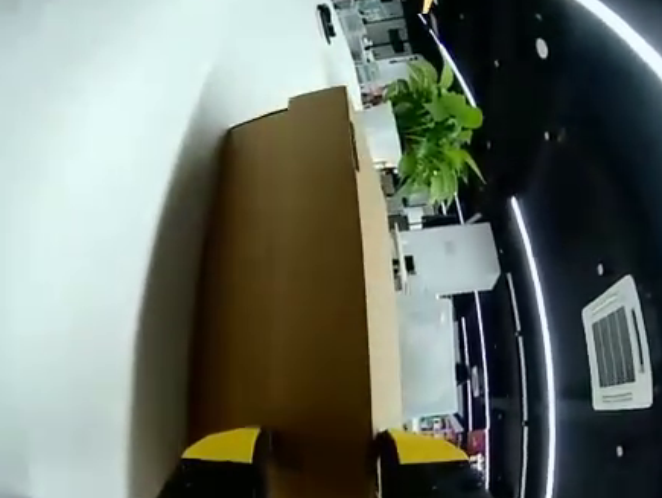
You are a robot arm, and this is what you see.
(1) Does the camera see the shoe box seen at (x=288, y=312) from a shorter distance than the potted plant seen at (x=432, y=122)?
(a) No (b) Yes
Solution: (b) Yes
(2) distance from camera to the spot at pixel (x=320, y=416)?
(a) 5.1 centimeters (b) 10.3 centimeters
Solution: (b) 10.3 centimeters
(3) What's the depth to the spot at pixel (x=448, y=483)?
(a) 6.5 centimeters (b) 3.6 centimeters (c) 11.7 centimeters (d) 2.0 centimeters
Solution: (a) 6.5 centimeters
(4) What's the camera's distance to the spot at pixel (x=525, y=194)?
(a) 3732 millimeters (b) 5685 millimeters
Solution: (a) 3732 millimeters
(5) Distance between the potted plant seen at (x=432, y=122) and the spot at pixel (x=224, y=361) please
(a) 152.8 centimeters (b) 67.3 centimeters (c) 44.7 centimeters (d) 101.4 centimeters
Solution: (b) 67.3 centimeters
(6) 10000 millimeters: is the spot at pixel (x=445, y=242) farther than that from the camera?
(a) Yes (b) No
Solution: (b) No
